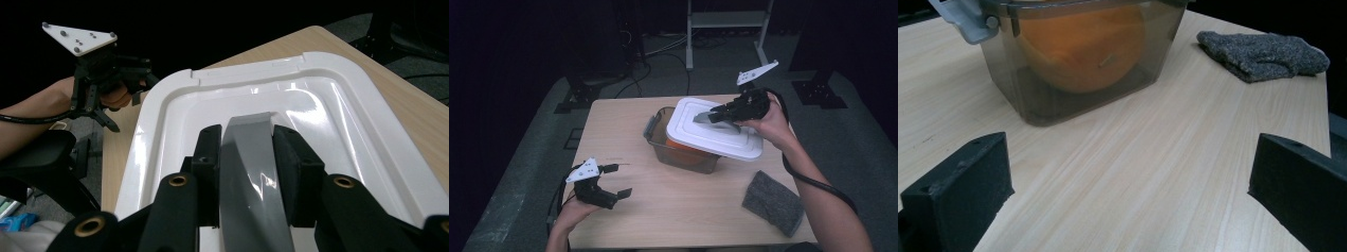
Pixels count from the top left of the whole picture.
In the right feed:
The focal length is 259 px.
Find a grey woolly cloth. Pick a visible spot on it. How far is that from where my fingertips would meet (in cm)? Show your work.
Where the fingertips would meet: pixel (1128, 141), depth ≈ 11.4 cm
Grey woolly cloth: pixel (1261, 54), depth ≈ 39.7 cm
Ahead = object depth − fingertip depth = 39.7 − 11.4 = 28.3 cm
Right of the fingertips ≈ 23.1 cm
Down from the fingertips ≈ -11.7 cm
Total distance = √(ahead² + right² + down²) = √(28.3² + 23.1² + (-11.7)²) = 38.4 cm
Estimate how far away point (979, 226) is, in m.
0.072
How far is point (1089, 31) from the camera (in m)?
0.222
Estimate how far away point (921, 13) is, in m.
1.770
